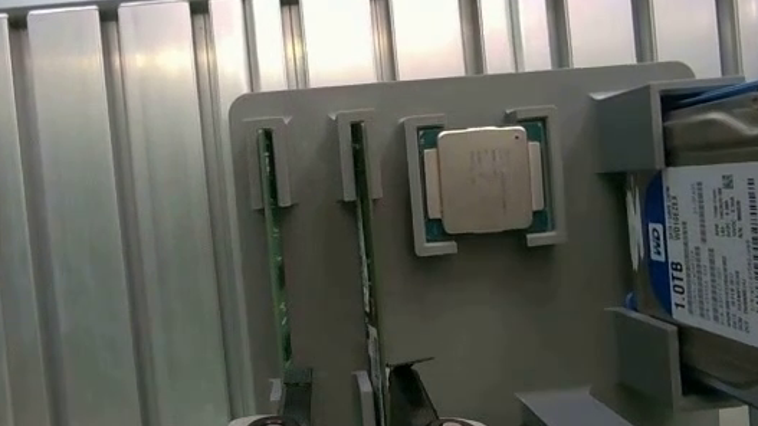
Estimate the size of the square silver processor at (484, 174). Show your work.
Physical span ≈ 4.3 cm
Opposite edges: (481, 129), (489, 232)
Apparent span = √((489 − 481)² + (232 − 129)²) = 103 px
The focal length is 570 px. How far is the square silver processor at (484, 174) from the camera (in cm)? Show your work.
Distance from the camera = focal length × physical span / apparent span = 570 × 4.3 / 103 = 23.8 cm
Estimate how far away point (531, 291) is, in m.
0.248
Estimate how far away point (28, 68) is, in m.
0.249
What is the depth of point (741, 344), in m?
0.185
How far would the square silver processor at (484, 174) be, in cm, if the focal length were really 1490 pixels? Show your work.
Distance from the camera = focal length × physical span / apparent span = 1490 × 4.3 / 103 = 62.2 cm
